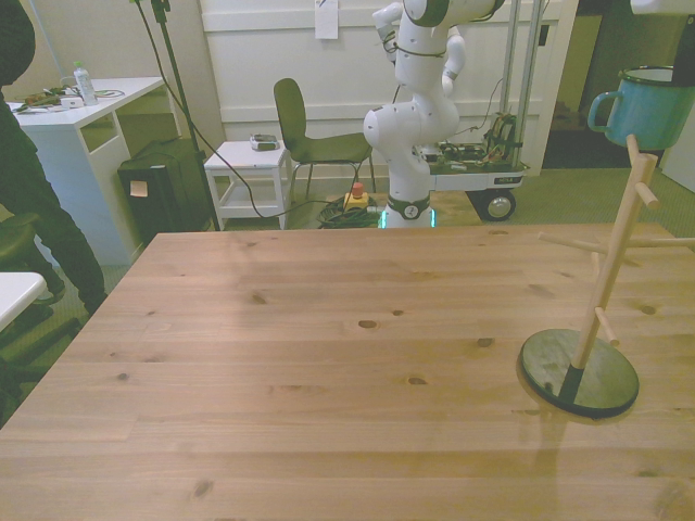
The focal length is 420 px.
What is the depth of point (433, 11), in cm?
76.2
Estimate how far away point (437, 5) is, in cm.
75.5
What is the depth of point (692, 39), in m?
0.48
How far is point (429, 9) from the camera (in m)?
0.76
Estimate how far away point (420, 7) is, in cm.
76.6
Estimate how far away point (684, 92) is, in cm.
50.5
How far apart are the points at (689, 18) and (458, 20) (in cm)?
41.9
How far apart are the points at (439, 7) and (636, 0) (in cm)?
37.7
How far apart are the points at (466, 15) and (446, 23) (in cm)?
3.8
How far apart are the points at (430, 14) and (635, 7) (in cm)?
38.5
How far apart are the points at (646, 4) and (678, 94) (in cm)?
12.7
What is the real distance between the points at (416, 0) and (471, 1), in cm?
10.7
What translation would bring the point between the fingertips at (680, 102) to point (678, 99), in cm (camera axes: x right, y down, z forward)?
-0.7, -0.2, -0.6
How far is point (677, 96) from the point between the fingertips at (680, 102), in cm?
1.2
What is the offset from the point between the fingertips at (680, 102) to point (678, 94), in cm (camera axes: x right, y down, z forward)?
-0.8, -0.7, -0.7
